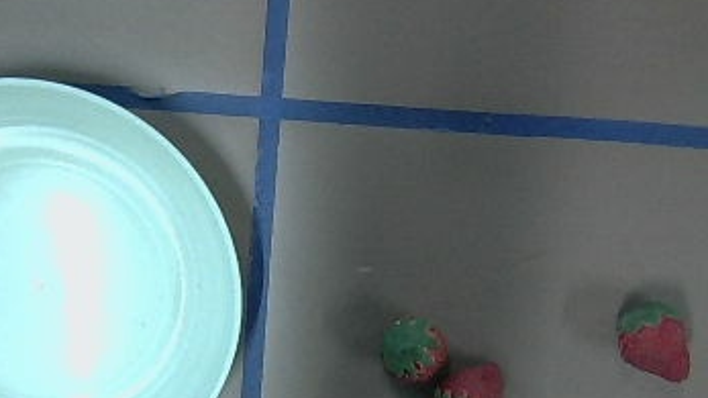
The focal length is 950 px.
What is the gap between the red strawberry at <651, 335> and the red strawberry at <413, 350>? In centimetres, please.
8 cm
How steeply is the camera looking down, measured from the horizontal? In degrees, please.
80°
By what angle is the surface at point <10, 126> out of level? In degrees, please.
20°
